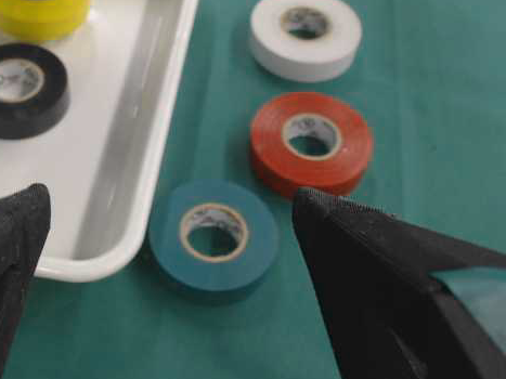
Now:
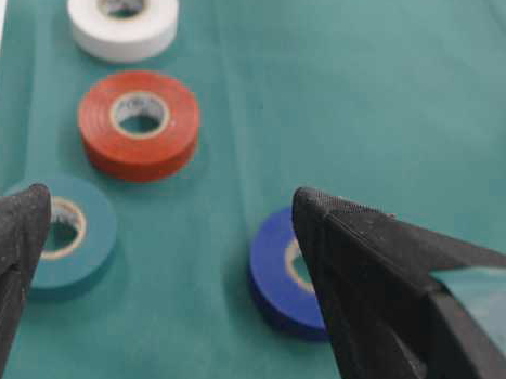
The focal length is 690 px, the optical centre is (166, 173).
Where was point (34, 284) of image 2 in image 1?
[192, 283]
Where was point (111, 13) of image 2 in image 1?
[290, 32]
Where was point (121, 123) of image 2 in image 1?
[292, 142]
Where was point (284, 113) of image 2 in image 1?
[457, 158]
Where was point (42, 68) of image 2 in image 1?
[218, 76]
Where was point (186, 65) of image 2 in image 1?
[361, 94]
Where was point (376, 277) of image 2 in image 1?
on the gripper
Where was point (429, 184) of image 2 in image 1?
out of view
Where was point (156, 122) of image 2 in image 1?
[327, 147]
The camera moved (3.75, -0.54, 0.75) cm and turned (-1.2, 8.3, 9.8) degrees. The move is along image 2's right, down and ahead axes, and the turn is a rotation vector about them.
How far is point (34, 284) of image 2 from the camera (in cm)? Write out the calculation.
In image 1: (192, 283)
Lens distortion: small
Without the rotation = (192, 283) rotated by (1.2, -8.3, -9.8) degrees = (109, 271)
Parallax in x = 109 - 34 = 75 px
Pixels from centre = 109 - 166 = -57 px
Depth = (focal length * move right - pixels from centre * move ahead) / parallax = (690 * 3.75 - (-57) * 0.75) / 75 = (2587.5 - (-42.75)) / 75 = 2630.25 / 75 = 35.1 cm
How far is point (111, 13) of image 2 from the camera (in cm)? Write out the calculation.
In image 1: (290, 32)
Lens distortion: small
Without the rotation = (290, 32) rotated by (1.2, -8.3, -9.8) degrees = (163, 8)
Parallax in x = 163 - 111 = 52 px
Pixels from centre = 163 - 166 = -3 px
Depth = (focal length * move right - pixels from centre * move ahead) / parallax = (690 * 3.75 - (-3) * 0.75) / 52 = (2587.5 - (-2.25)) / 52 = 2589.75 / 52 = 49.8 cm
